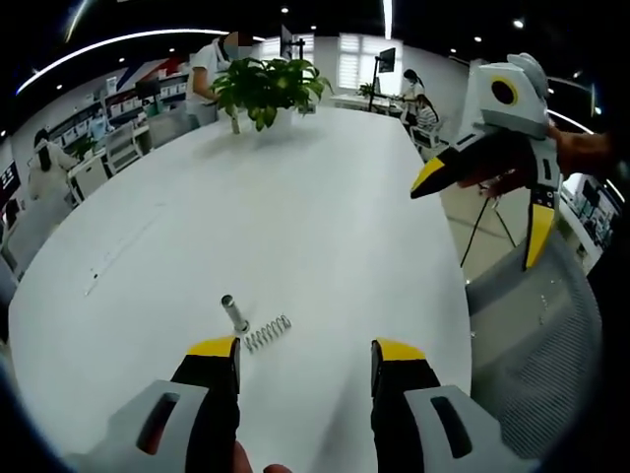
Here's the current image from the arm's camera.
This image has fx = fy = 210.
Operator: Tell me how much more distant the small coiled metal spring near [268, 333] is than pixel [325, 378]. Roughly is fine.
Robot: ~3 centimetres
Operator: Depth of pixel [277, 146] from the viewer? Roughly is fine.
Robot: ~61 centimetres
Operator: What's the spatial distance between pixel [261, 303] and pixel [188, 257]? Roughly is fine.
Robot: ~14 centimetres
